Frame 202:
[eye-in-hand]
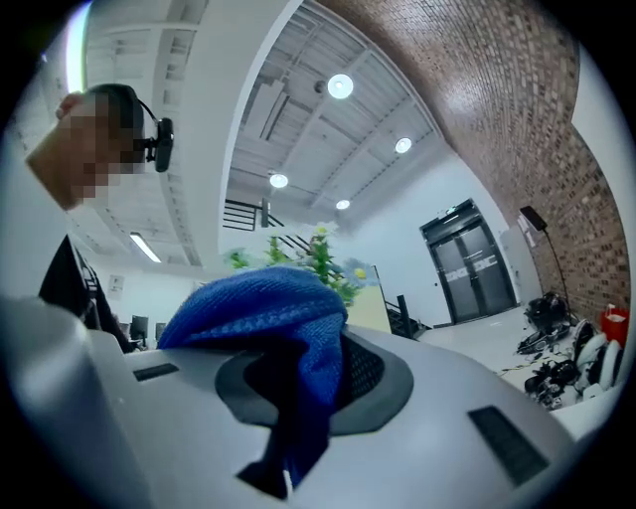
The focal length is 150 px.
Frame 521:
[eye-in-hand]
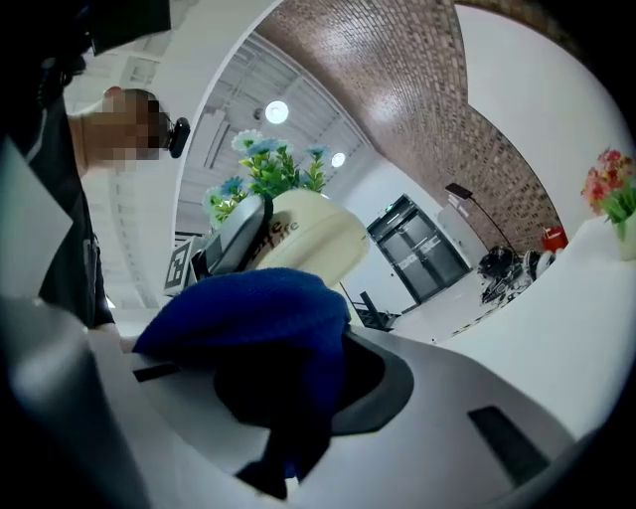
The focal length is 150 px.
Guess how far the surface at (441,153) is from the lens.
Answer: About 176 cm
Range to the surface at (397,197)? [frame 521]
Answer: About 470 cm
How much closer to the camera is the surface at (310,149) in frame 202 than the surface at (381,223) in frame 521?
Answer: 67 cm
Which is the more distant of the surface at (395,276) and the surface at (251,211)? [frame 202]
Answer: The surface at (395,276)
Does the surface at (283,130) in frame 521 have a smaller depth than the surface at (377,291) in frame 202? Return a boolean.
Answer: False
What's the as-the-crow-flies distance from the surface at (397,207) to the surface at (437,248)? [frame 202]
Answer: About 205 cm
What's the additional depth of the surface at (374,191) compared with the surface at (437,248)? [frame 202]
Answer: About 190 cm
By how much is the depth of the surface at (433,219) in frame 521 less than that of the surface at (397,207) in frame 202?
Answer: 115 cm
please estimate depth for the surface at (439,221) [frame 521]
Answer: About 337 cm
